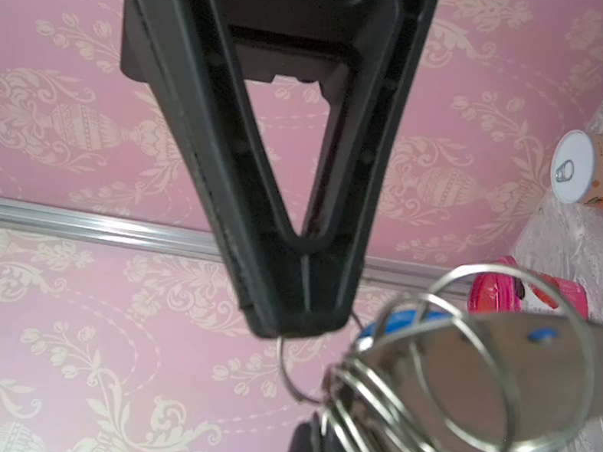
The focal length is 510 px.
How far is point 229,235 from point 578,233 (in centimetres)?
62.8

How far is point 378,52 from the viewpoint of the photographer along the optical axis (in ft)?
0.346

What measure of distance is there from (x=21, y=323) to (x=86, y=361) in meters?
0.115

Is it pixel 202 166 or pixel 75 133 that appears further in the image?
pixel 75 133

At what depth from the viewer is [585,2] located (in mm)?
565

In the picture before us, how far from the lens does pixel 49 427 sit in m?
0.726

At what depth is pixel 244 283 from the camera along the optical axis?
9.4cm

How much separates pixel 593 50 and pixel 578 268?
25.3 centimetres

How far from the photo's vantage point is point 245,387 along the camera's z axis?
2.603 ft

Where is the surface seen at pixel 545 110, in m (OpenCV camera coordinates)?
(0.336, -0.149, 0.678)

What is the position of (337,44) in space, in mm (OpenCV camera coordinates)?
(9, -40, 117)

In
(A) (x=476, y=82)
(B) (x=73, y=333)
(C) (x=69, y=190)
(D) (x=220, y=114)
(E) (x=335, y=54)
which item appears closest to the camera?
(D) (x=220, y=114)

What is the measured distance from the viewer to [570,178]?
53.8 centimetres

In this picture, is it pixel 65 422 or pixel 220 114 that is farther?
pixel 65 422

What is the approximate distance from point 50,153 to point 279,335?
81.9 cm

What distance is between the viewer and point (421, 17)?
0.105m

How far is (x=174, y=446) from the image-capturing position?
734 mm
